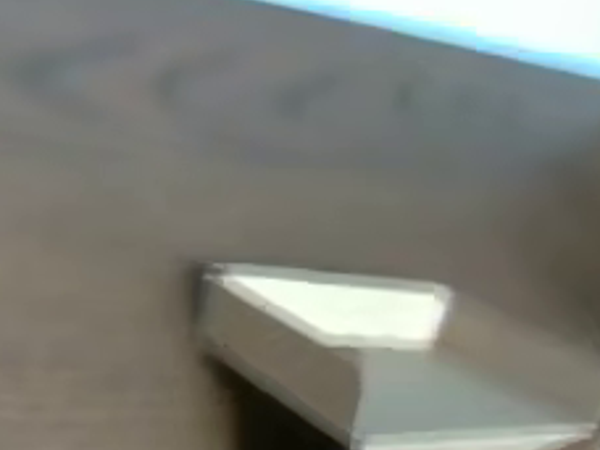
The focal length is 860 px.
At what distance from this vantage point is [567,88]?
101.8 centimetres

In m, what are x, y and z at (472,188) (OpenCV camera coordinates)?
(0.149, -0.030, 0.759)

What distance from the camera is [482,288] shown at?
69.1cm

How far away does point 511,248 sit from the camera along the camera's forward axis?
0.75 meters

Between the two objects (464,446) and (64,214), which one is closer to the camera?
(464,446)

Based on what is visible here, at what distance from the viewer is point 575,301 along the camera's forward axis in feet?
2.55

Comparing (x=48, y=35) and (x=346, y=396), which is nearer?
(x=346, y=396)

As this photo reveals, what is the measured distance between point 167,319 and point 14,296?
0.09 metres

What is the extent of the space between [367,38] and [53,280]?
42.7cm

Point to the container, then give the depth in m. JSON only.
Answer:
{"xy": [438, 411], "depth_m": 0.431}

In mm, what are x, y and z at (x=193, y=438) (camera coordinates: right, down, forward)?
(-56, 112, 440)

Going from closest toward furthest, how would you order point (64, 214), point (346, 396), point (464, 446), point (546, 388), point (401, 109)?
point (346, 396)
point (464, 446)
point (64, 214)
point (546, 388)
point (401, 109)

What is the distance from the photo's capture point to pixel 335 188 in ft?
2.07

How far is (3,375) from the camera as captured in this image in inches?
15.43

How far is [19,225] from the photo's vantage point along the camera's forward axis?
1.445ft

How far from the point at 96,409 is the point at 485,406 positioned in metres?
0.21

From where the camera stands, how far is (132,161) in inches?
20.24

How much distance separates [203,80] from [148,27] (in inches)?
1.96
